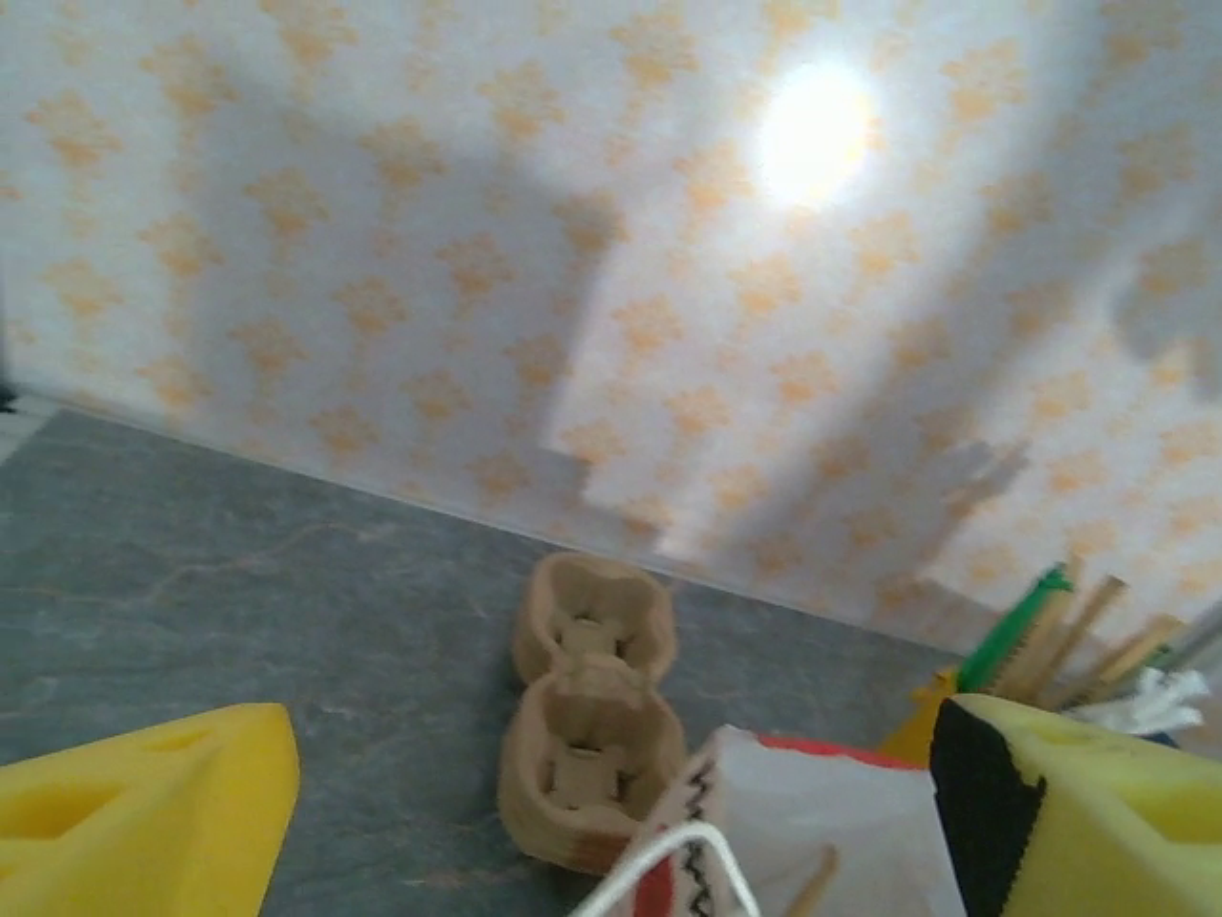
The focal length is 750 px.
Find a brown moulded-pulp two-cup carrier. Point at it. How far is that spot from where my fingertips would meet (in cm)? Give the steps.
Where the fingertips would meet: at (611, 738), depth ≈ 9.4 cm
Brown moulded-pulp two-cup carrier: at (592, 753), depth ≈ 49.1 cm
Forward = object depth - fingertip depth = 49.1 - 9.4 = 39.7 cm
Right of the fingertips ≈ -0.7 cm
Down from the fingertips ≈ 15.7 cm
Straight-line distance = √(forward² + right² + down²) = √(39.7² + (-0.7)² + 15.7²) = 42.7 cm
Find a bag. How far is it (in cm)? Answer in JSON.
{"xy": [795, 807], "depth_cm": 30.9}
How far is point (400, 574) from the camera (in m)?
0.609
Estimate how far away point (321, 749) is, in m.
0.476
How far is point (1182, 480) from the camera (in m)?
0.698
